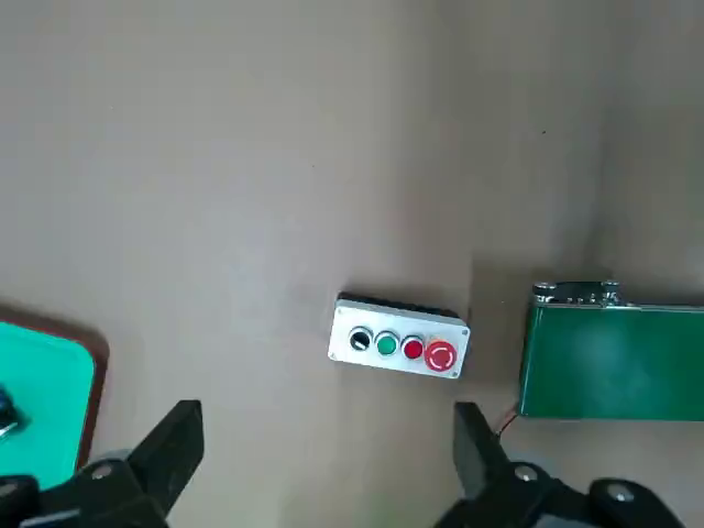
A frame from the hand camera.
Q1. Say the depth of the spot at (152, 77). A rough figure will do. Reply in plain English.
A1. Approximately 526 mm.

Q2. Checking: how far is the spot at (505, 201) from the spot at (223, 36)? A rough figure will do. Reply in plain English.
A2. 412 mm

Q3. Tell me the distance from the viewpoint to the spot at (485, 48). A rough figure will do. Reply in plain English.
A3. Estimated at 525 mm.

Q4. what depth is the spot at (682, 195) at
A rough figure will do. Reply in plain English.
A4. Looks like 567 mm.

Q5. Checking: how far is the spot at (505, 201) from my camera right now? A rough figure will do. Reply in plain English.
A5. Roughly 565 mm from the viewpoint.

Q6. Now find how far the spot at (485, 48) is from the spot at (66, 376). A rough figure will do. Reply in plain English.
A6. About 707 mm, straight-line.

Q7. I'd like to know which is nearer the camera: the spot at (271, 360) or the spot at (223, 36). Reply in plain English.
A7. That's the spot at (223, 36).

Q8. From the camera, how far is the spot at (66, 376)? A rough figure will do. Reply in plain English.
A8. 589 mm from the camera.

